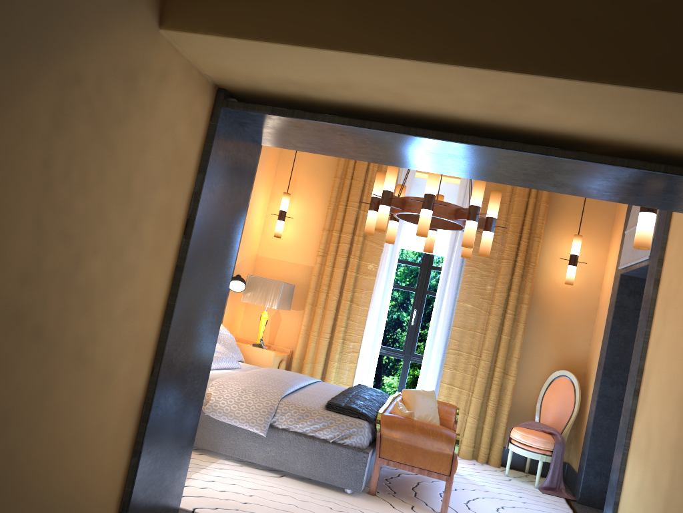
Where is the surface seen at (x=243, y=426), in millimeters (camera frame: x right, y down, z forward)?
(-719, 1150, 4323)

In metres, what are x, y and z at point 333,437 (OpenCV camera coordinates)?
(-0.06, 1.22, 4.29)

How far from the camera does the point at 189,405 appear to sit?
10.1 feet

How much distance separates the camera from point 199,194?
273 centimetres

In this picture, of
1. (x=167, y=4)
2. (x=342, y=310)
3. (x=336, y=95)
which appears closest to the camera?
(x=167, y=4)

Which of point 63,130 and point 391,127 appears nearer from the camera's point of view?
point 63,130

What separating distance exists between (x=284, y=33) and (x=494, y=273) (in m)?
4.78

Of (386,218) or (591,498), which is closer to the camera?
(386,218)

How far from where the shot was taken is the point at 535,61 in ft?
6.37

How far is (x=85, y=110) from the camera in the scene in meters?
1.92

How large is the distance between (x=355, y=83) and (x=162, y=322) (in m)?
1.36

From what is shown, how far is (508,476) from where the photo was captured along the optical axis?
5.88 m

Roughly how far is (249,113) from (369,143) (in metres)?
0.58

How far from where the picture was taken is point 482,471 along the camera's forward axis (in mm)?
5866

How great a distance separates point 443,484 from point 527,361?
6.45 feet

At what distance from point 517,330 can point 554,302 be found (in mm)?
545

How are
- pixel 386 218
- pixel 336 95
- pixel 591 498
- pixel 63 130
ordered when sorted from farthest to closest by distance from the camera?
pixel 591 498 > pixel 386 218 > pixel 336 95 > pixel 63 130

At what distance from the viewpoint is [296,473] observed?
4.31 metres

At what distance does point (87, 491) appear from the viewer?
2.37m

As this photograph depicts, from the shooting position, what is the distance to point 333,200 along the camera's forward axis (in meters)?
6.82

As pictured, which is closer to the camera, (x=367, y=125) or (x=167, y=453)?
(x=367, y=125)

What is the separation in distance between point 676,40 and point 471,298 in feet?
15.5

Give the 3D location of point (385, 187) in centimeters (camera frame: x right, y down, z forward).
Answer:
(34, -63, 460)
